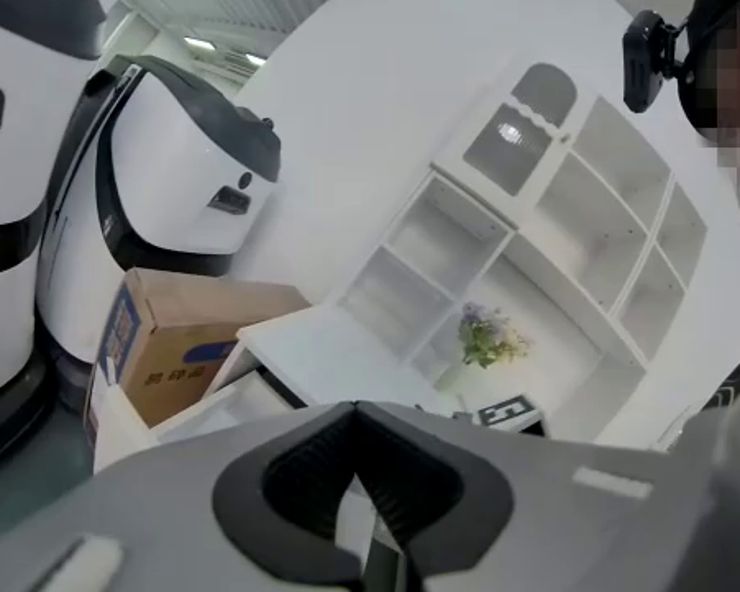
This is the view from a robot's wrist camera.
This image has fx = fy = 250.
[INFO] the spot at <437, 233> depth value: 87.1 centimetres
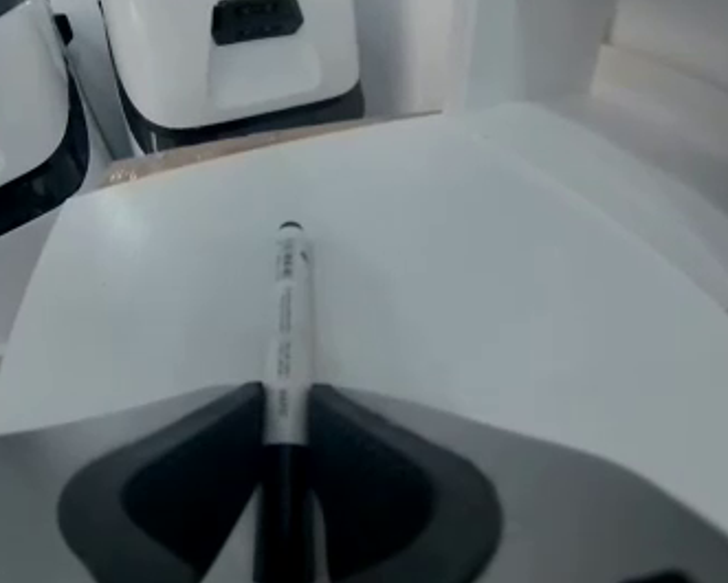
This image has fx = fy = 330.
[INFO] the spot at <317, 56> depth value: 52.0 centimetres
